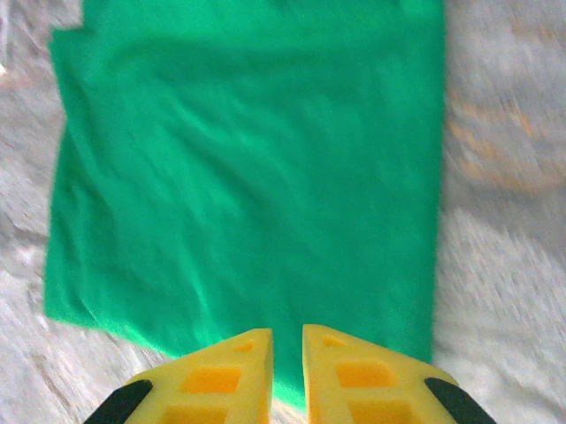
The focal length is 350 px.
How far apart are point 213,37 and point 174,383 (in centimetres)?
17.3

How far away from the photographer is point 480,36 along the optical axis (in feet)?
0.43

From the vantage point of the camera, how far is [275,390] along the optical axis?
15.8 cm

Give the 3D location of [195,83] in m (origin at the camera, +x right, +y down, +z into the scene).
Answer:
(-0.048, -0.070, 0.187)

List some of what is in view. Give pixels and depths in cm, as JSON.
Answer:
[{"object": "flat cloth", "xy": [248, 177], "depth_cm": 17.0}]

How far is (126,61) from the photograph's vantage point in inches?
8.49

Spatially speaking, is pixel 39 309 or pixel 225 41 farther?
pixel 39 309

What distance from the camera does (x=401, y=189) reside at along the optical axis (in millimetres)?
142

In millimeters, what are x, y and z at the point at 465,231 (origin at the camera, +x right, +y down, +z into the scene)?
(71, 8, 135)

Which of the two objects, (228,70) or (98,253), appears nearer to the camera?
(228,70)

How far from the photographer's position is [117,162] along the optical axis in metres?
0.22

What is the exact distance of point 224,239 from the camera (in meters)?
0.18

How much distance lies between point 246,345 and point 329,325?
0.08 meters

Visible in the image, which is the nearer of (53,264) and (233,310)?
(233,310)

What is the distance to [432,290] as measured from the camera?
137 millimetres

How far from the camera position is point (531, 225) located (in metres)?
0.12

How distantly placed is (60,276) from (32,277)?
120 millimetres

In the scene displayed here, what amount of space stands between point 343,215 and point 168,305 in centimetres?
10.8
